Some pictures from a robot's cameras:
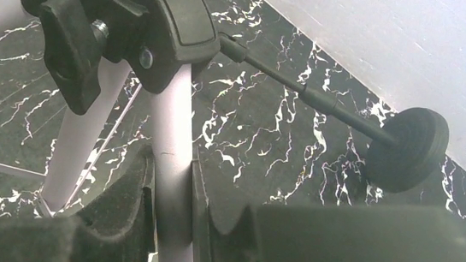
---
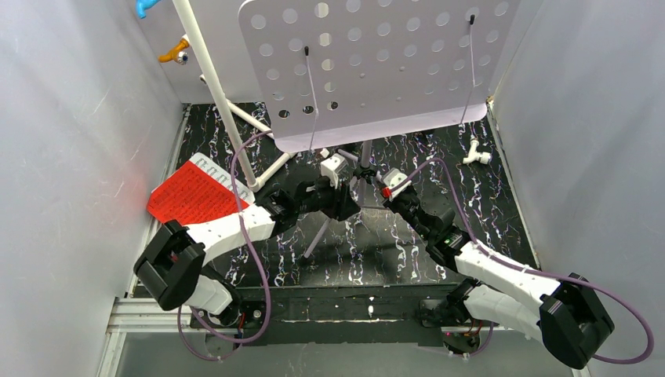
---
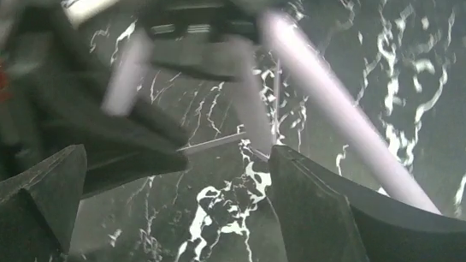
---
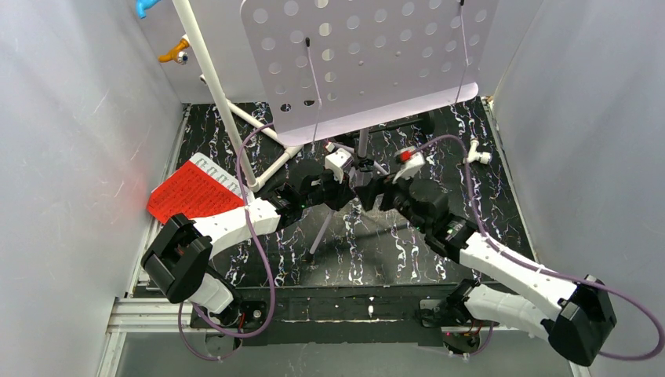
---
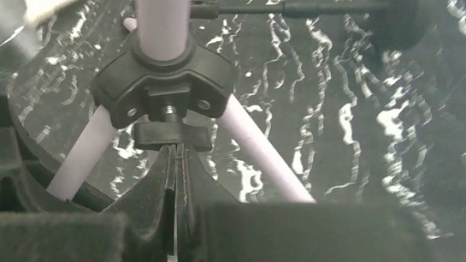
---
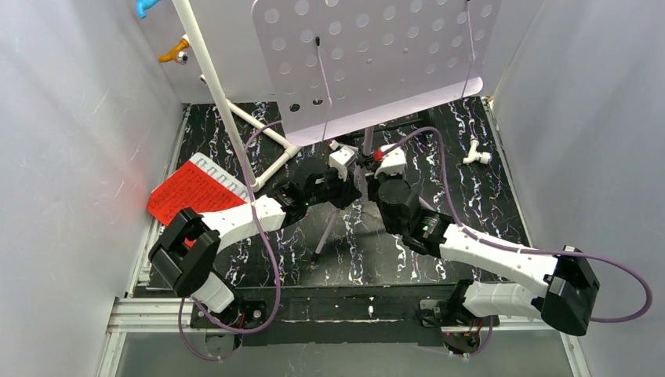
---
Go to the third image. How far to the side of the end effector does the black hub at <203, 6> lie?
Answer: right: 0.6 in
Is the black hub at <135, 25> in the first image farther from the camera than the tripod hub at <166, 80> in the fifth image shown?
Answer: no
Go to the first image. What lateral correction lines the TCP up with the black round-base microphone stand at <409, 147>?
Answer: right: 10.5 in
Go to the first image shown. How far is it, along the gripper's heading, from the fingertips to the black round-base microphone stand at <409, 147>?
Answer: ~5.6 in
